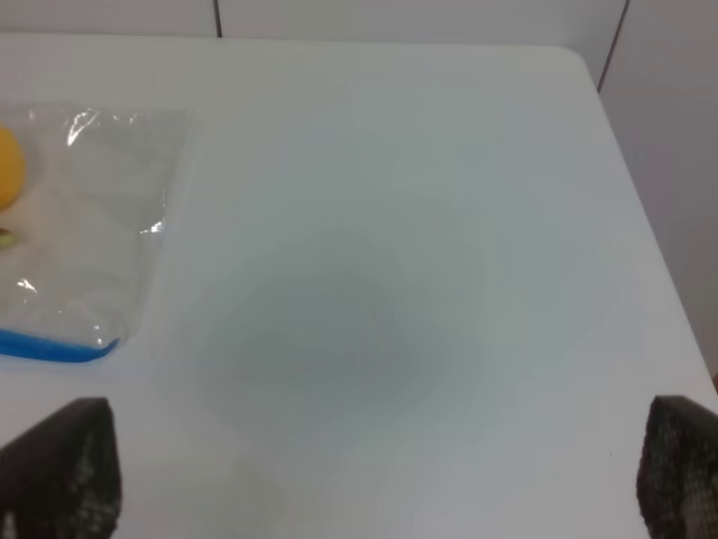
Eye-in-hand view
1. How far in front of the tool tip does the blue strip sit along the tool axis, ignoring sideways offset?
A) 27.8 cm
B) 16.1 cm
A
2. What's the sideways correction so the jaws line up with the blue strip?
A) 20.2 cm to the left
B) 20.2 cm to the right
A
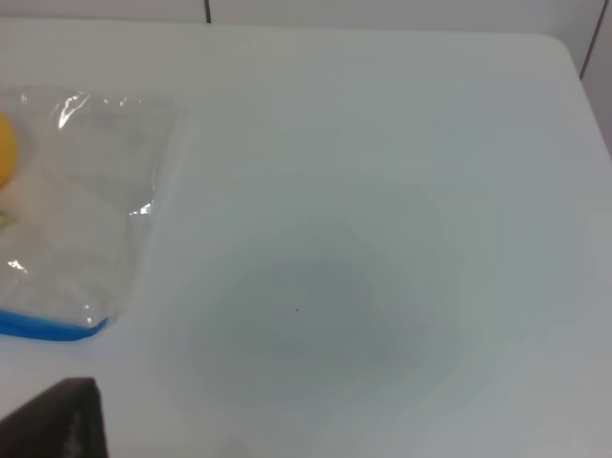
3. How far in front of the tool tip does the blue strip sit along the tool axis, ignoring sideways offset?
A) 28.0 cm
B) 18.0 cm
A
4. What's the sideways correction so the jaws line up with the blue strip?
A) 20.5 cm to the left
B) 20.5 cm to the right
A
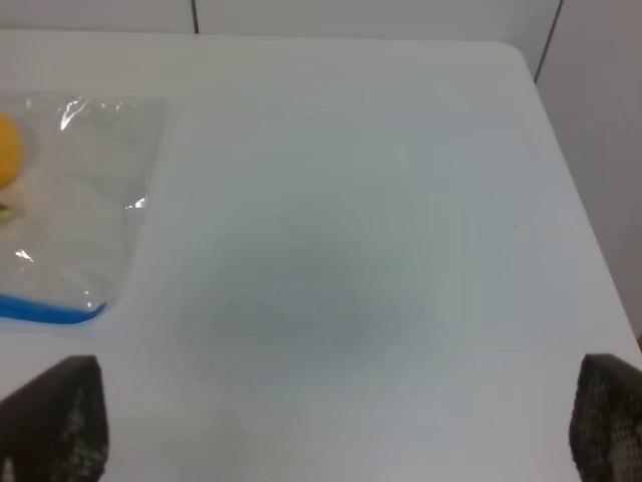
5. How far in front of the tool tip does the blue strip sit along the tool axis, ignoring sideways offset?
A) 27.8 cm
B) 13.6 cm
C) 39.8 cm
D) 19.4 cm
A
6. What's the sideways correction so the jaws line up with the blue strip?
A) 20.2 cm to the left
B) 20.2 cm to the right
A
